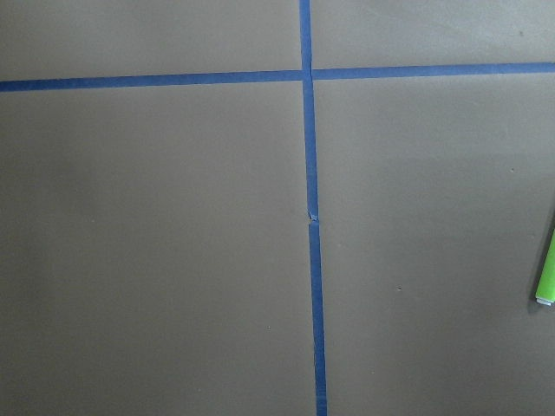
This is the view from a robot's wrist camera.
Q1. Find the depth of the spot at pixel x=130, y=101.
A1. 373 mm.

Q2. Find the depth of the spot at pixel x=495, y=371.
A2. 378 mm.

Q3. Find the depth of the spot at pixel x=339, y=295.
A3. 376 mm.

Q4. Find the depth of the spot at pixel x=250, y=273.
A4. 374 mm.

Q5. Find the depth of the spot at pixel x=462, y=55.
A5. 379 mm.

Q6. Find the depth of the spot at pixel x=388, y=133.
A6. 377 mm.

